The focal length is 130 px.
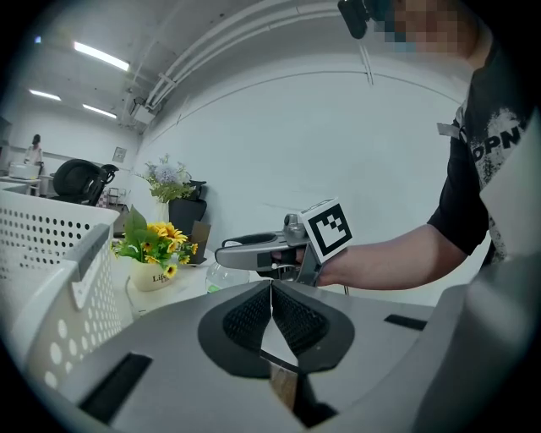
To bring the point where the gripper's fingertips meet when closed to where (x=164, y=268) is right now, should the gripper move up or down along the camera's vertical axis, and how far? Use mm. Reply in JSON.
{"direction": "down", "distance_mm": 68}

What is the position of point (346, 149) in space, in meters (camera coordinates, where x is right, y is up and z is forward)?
(0.405, 0.367, 0.566)

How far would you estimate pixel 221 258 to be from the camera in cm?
17.8

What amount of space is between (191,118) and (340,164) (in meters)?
1.909

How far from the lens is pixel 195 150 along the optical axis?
3.796ft

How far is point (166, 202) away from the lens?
399 millimetres

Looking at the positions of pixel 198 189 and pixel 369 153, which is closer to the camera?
pixel 369 153

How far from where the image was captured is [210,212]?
991 mm

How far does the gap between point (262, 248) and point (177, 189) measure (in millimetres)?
406

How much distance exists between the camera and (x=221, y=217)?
0.926 meters

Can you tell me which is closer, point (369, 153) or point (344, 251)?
point (344, 251)

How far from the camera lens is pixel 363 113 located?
508 mm

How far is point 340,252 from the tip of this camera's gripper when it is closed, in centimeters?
11.9

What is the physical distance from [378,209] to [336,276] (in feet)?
1.796

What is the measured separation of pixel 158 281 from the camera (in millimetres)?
265

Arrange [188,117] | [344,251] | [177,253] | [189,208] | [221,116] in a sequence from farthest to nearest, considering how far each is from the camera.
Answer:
[188,117] > [221,116] > [189,208] > [177,253] > [344,251]

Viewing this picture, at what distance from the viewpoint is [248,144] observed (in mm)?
842

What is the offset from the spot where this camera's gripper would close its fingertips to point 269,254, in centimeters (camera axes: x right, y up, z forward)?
(-0.8, 0.5, 6.2)

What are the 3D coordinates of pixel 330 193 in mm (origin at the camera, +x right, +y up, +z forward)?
(309, 130, 606)

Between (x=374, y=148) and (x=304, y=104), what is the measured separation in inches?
20.47

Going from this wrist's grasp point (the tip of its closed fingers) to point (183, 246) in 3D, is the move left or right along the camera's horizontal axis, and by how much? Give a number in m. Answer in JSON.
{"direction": "left", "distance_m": 0.278}

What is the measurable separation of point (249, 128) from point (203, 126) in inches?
28.80

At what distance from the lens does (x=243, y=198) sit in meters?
0.840

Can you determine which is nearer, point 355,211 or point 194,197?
point 355,211

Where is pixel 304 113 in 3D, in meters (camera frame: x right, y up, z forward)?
(0.225, 0.666, 0.660)

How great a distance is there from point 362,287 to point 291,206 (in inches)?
21.98

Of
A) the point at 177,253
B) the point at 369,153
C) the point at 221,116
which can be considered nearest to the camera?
the point at 177,253
